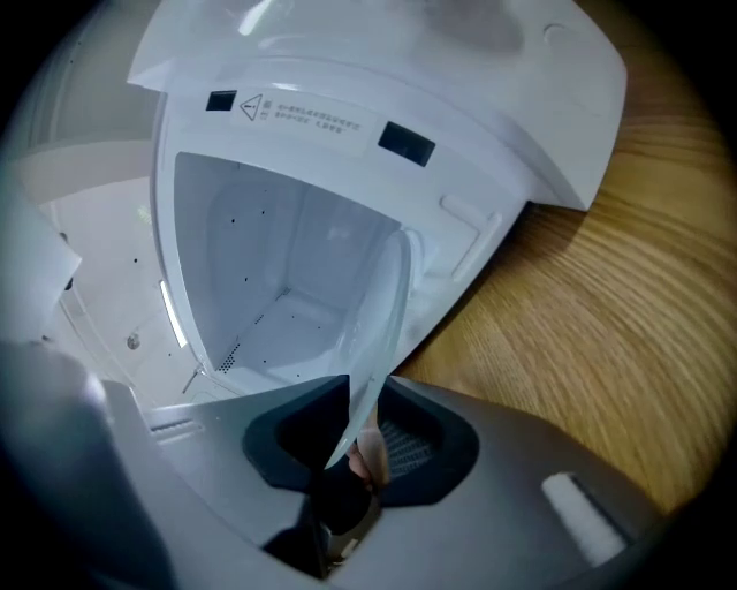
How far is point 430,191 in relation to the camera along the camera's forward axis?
6.9 cm

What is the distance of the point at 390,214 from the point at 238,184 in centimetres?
17.6

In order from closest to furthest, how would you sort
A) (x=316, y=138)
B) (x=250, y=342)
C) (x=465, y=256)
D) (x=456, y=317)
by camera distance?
(x=316, y=138) → (x=465, y=256) → (x=456, y=317) → (x=250, y=342)

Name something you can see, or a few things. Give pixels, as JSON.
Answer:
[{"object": "plate", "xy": [386, 305]}]

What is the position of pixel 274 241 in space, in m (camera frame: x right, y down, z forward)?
(-0.175, -0.092, 0.295)

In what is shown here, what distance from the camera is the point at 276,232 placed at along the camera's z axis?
0.941ft

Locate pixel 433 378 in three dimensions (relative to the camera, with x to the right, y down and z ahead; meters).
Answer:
(0.048, 0.065, 0.115)

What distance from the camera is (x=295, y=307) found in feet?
1.279

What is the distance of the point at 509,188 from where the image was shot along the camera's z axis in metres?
0.061

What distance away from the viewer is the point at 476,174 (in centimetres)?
6.2

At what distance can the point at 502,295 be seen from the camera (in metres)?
0.085

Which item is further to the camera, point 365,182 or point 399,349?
point 399,349

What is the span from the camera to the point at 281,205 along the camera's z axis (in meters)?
0.259

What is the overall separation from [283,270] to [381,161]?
362 millimetres

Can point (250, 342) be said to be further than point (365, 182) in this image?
Yes

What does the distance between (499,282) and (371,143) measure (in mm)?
102

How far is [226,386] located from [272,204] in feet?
0.934

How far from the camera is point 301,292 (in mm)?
411
